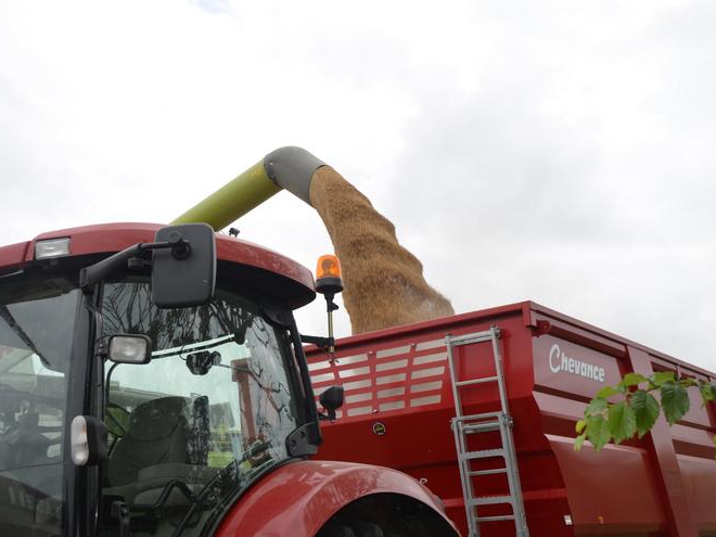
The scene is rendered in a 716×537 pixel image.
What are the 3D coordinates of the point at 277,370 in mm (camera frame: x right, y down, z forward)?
(-276, 348, 2803)

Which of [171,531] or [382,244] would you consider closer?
[171,531]

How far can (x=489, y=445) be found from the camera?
152 inches

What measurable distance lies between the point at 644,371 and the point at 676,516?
0.86 m

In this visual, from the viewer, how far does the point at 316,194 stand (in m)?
6.68

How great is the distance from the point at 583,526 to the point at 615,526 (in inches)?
14.1

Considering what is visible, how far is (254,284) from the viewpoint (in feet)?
9.15

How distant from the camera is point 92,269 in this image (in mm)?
2237

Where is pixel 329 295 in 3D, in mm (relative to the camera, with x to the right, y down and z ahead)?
(-109, 103, 3112)

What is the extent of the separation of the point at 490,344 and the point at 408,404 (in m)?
0.52

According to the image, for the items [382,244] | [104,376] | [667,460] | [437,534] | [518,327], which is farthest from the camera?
[382,244]

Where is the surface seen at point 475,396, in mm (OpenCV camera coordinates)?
(563, 612, 3923)

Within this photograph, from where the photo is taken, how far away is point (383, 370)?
4.23 metres

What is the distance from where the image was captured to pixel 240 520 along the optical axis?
230cm

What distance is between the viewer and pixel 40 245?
2.31 m

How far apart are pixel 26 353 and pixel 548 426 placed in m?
2.40

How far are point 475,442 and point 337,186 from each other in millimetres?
3155

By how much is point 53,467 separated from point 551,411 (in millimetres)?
2417

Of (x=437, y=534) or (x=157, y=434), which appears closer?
(x=157, y=434)

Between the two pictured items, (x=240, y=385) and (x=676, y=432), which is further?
(x=676, y=432)

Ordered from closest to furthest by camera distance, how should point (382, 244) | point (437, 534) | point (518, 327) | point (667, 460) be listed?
1. point (437, 534)
2. point (518, 327)
3. point (667, 460)
4. point (382, 244)

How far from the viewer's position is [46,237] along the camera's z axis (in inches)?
91.6

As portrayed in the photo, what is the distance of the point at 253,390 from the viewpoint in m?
2.64
